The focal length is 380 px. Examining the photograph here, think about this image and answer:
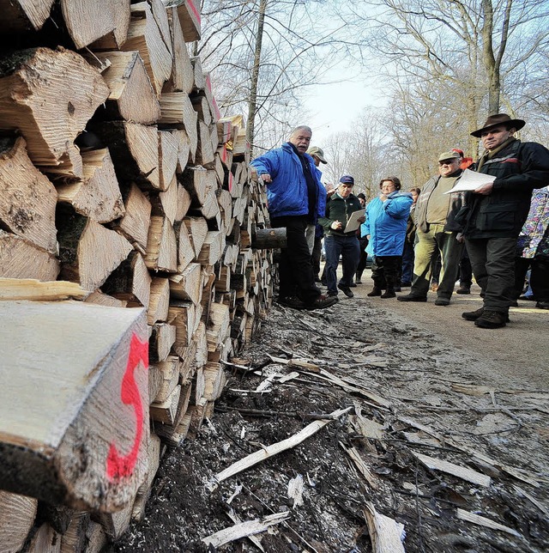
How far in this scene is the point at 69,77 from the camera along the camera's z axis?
83 centimetres

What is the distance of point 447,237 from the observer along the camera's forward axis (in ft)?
17.9

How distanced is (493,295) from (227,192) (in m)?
3.24

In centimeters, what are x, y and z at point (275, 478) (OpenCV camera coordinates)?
(1, 83, 155)

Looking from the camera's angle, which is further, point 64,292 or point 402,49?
point 402,49

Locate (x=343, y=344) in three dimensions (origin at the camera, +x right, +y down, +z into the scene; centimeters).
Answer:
(64, 63, 350)

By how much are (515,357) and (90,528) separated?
333 cm

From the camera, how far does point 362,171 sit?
32812mm

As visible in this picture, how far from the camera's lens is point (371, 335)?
12.9 ft

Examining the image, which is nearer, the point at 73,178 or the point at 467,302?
the point at 73,178

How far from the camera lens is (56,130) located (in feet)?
2.66

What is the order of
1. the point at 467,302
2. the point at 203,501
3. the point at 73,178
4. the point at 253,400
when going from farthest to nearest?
1. the point at 467,302
2. the point at 253,400
3. the point at 203,501
4. the point at 73,178

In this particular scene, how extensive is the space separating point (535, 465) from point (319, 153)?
17.9 ft

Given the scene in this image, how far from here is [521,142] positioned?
13.4 feet

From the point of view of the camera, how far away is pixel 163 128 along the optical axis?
55.3 inches

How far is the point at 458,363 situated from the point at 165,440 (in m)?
2.49

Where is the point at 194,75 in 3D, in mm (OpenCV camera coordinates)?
(-338, -845, 1596)

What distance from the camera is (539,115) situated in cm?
1619

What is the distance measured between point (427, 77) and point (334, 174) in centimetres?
2339

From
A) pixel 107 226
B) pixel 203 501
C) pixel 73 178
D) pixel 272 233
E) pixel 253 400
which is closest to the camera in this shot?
pixel 73 178

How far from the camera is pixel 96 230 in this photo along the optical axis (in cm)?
96

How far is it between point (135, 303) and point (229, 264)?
1.30 meters

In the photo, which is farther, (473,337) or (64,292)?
(473,337)
